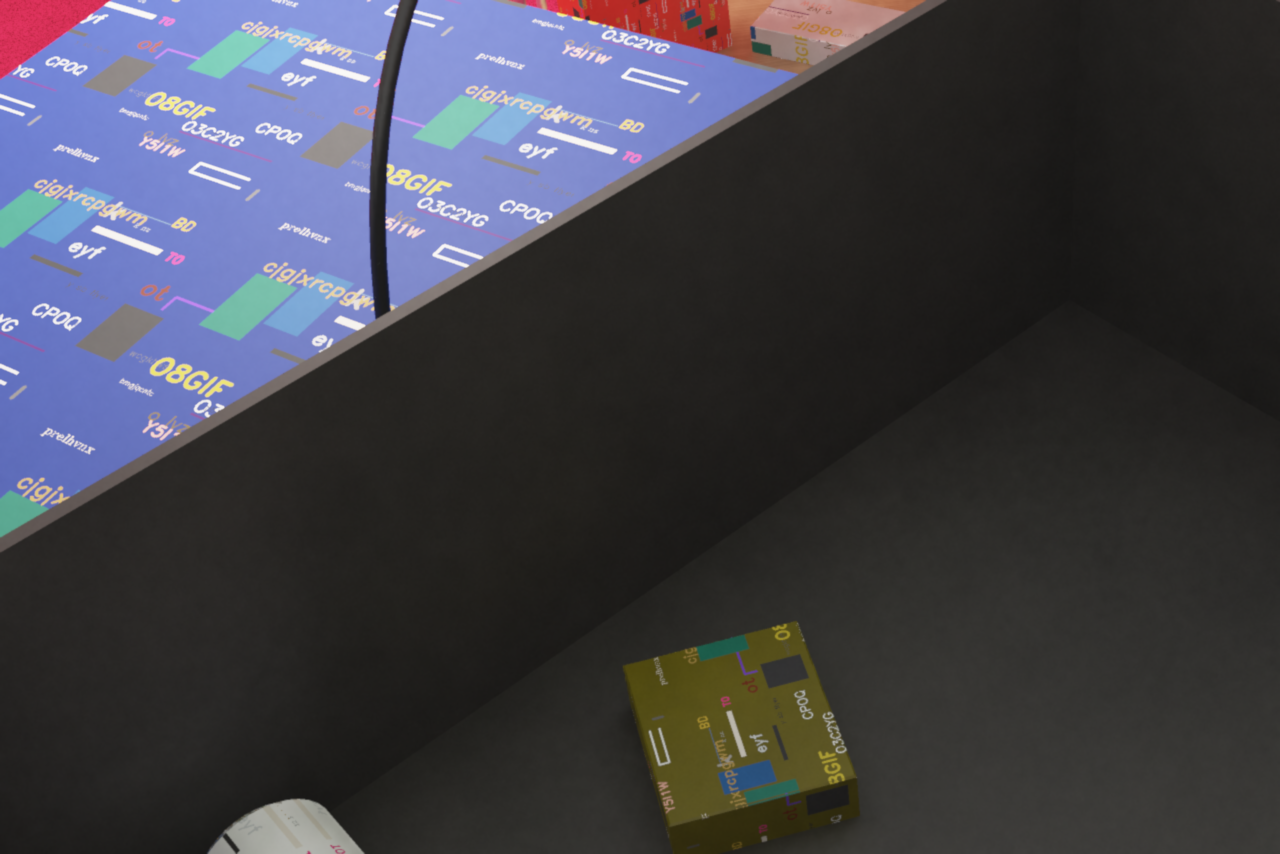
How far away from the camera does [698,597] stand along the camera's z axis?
875 mm

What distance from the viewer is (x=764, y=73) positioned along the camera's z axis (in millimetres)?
1179

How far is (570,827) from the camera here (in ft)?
2.601

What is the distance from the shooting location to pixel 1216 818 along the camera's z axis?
0.758 m

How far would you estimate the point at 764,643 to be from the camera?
81.4 cm

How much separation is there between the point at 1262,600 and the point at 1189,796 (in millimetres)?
110

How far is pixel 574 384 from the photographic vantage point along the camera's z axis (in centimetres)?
77.9

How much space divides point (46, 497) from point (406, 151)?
31.8 centimetres

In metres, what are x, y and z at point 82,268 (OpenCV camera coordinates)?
(-0.324, -0.092, 1.121)

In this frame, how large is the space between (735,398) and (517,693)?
0.162 metres

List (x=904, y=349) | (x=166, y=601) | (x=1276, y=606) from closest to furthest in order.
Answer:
(x=166, y=601)
(x=1276, y=606)
(x=904, y=349)

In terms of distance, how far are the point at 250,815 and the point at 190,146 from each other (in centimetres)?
57.8

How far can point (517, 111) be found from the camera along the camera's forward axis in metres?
1.182

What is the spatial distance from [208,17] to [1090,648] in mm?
783

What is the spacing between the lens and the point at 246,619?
72.6 centimetres

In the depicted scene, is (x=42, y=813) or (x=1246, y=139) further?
(x=1246, y=139)

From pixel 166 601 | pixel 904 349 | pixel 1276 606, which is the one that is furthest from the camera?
pixel 904 349

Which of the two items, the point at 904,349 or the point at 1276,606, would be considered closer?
the point at 1276,606

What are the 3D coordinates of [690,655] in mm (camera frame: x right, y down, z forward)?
(21, 97, 815)

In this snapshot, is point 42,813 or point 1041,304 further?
point 1041,304

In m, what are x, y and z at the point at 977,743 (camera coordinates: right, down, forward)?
(0.140, 0.131, 0.798)

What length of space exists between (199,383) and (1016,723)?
1.569ft

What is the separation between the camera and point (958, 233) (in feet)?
2.946
